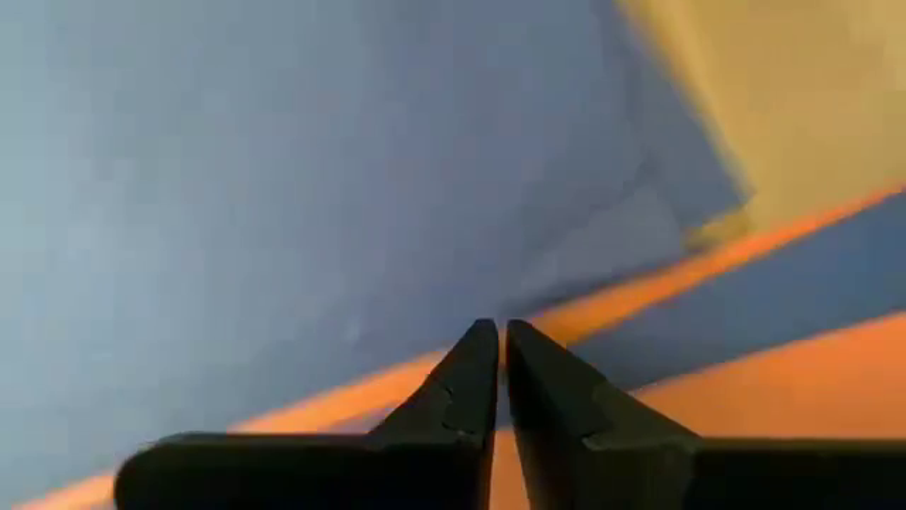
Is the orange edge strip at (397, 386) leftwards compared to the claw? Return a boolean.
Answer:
true
